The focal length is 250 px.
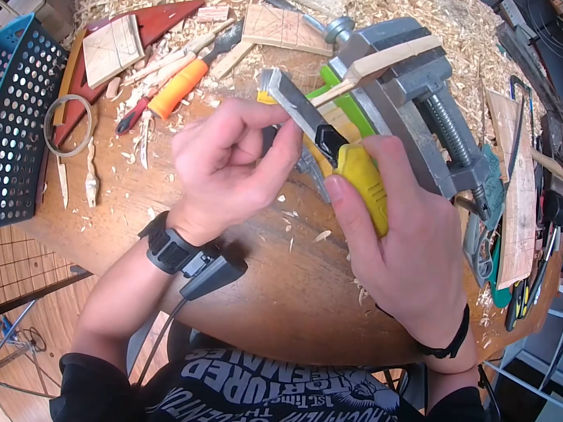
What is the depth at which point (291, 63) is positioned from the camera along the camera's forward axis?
0.856 feet

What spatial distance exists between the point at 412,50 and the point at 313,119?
0.11 m

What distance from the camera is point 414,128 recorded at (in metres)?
0.17

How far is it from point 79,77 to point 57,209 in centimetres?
18.4

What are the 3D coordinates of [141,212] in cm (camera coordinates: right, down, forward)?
(-15.7, 0.1, 25.0)

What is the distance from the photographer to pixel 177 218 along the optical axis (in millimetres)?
195

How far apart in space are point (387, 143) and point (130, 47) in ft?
0.98

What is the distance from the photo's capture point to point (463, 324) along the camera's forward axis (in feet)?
0.52

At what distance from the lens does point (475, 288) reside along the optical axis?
300mm

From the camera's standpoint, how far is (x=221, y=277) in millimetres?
222

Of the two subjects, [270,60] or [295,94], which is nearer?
[295,94]

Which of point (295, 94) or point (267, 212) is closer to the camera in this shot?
point (295, 94)

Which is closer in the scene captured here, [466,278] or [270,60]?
[270,60]

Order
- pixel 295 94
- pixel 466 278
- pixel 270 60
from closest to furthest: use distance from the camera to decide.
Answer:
pixel 295 94
pixel 270 60
pixel 466 278

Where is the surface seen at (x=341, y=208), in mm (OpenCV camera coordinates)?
(35, -1, 145)

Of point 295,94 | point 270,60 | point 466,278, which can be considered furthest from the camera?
point 466,278

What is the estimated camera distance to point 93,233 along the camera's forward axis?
245 millimetres

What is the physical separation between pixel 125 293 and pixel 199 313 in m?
0.09

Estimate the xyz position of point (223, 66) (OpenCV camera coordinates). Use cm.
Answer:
(-6.2, -16.0, 23.9)

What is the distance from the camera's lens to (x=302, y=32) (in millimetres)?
242

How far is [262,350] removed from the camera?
0.28 meters

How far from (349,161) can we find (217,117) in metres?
0.08

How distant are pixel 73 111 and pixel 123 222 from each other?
0.553 ft
